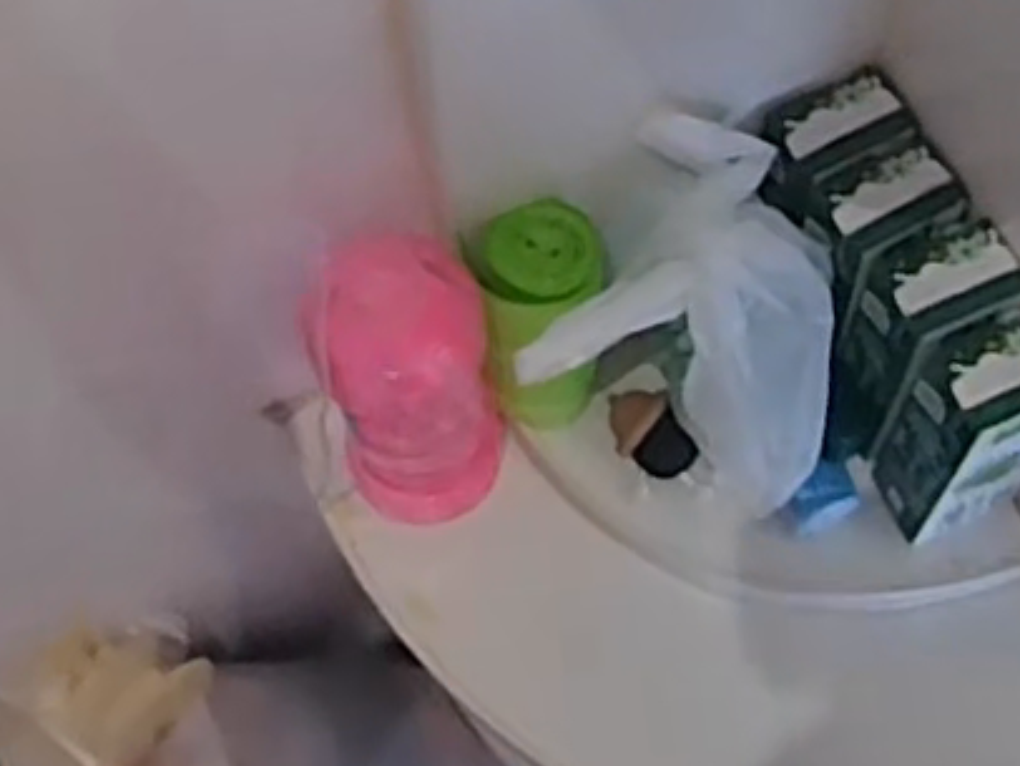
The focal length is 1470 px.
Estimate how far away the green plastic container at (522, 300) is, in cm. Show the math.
Edges: (522, 202), (572, 422)
Real span: about 10.0 cm
Span in pixels = sqrt((572 - 522)^2 + (422 - 202)^2) = 226 px
Distance from the camera = focal length * real span / span in pixels = 1470 * 10.0 / 226 = 65.0 cm
